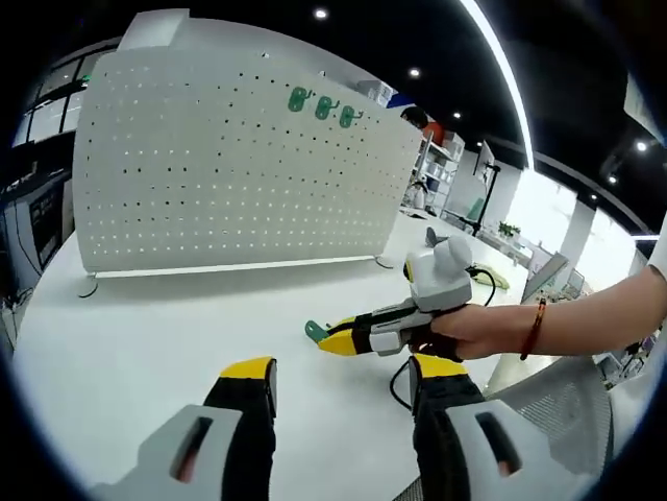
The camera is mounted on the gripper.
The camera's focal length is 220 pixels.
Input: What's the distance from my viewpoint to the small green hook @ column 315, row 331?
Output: Looks like 27.9 centimeters.
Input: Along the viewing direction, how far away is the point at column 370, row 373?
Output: Depth: 25.6 centimeters.
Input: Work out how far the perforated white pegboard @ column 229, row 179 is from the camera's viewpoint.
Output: The perforated white pegboard @ column 229, row 179 sits about 29.7 centimeters away.
